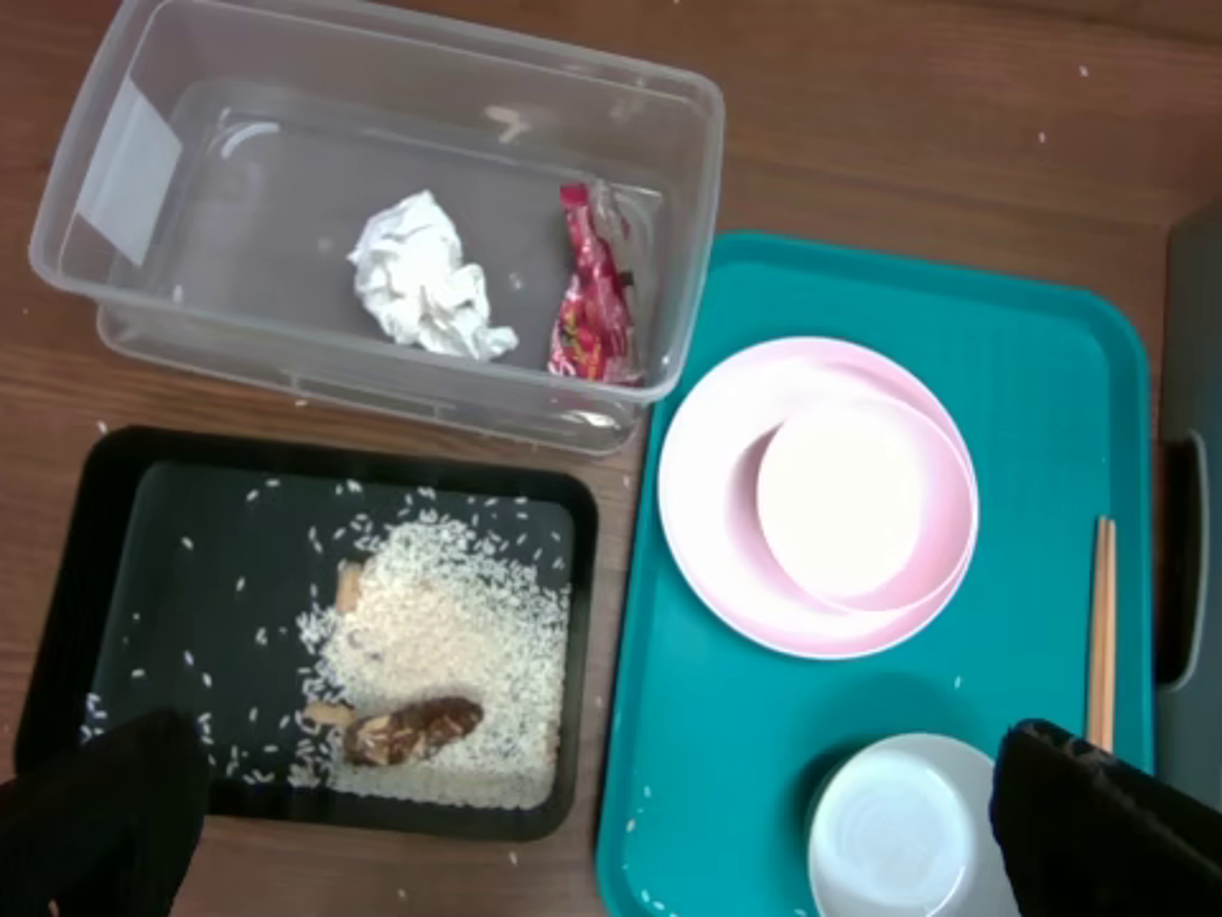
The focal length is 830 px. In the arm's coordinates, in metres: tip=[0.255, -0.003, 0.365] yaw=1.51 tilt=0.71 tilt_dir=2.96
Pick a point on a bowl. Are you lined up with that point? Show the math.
Bowl: at (869, 497)
Spot straight below the gripper: (530, 689)
Error right in the image ≈ 0.193 m
Error up in the image ≈ 0.108 m
Image right, in the arm's axes = (cos(yaw), sin(yaw)) = (cos(1.51), sin(1.51)) = (0.061, 0.998)
Image up, in the arm's axes = (-sin(yaw), cos(yaw)) = (-0.998, 0.061)
Move = error right × image right + error up × image up = 0.193 × (0.061, 0.998) + 0.108 × (-0.998, 0.061) = (-0.096, 0.199) m
Goal = tip + move = (0.255, -0.003) + (-0.096, 0.199) = (0.159, 0.196) m
Length of the move = √((-0.096)² + 0.199²) = 0.221 m
Lined up (within 0.02 m)? 0.221 ≥ 0.02, so no
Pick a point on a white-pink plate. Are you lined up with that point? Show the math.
White-pink plate: at (790, 373)
Spot straight below the gripper: (530, 689)
Error right in the image ≈ 0.147 m
Error up in the image ≈ 0.181 m
Image right, in the arm's axes = (cos(yaw), sin(yaw)) = (cos(1.51), sin(1.51)) = (0.061, 0.998)
Image up, in the arm's axes = (-sin(yaw), cos(yaw)) = (-0.998, 0.061)
Move = error right × image right + error up × image up = 0.147 × (0.061, 0.998) + 0.181 × (-0.998, 0.061) = (-0.172, 0.158) m
Goal = tip + move = (0.255, -0.003) + (-0.172, 0.158) = (0.083, 0.155) m
Length of the move = √((-0.172)² + 0.158²) = 0.234 m
Lined up (within 0.02 m)? 0.234 ≥ 0.02, so no
